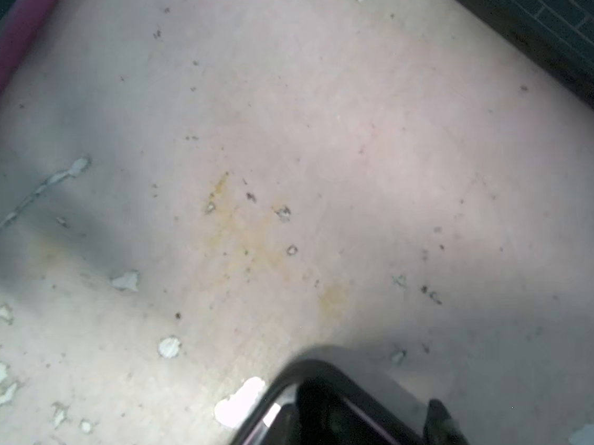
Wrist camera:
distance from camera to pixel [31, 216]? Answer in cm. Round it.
about 13 centimetres
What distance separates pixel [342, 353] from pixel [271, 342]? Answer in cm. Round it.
about 2 centimetres
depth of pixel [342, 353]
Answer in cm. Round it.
about 11 centimetres
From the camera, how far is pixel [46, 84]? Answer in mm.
about 125 millimetres
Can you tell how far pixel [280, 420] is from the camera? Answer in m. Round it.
about 0.09 metres
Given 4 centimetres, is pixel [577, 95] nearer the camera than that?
no
